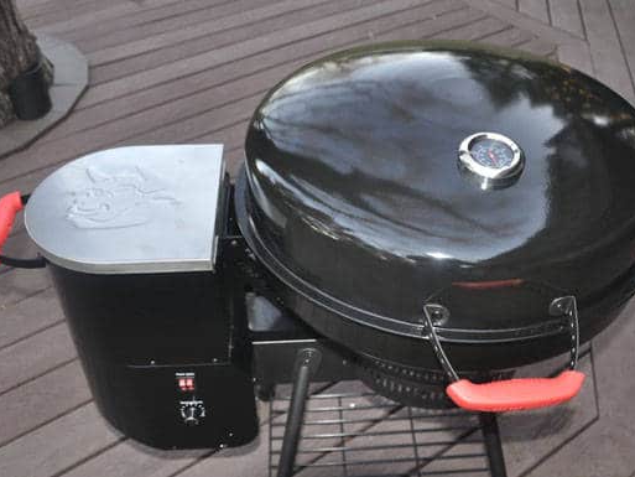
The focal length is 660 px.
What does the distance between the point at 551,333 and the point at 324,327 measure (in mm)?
417

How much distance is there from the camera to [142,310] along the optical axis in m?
1.43

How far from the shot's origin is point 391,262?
111 centimetres

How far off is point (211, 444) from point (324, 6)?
2790 mm

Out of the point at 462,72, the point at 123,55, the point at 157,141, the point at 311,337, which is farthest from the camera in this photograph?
the point at 123,55

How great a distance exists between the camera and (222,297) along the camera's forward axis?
4.70 feet

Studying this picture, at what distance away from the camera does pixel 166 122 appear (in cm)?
294

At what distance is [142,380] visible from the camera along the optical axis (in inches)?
62.1

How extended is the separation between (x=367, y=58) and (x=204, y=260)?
54 centimetres

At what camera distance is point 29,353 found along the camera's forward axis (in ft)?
6.67

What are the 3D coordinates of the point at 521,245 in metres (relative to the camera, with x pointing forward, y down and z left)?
(1.08, 0.01, -0.33)

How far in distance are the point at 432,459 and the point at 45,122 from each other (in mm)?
2191

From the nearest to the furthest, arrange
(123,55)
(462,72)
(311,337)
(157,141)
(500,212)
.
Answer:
1. (500,212)
2. (462,72)
3. (311,337)
4. (157,141)
5. (123,55)

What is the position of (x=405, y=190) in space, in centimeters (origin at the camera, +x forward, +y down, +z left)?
(113, -8, -15)

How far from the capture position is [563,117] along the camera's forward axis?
4.06 feet

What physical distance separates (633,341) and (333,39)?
2171mm

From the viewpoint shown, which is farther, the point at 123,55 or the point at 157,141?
the point at 123,55

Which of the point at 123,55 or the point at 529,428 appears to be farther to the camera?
the point at 123,55

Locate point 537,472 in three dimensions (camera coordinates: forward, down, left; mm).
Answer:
(1759, 623, -587)

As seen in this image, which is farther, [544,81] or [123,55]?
[123,55]

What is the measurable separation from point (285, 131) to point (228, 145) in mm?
1565

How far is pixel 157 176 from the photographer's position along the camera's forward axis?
4.89 feet

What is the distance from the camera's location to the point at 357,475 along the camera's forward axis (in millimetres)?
1743
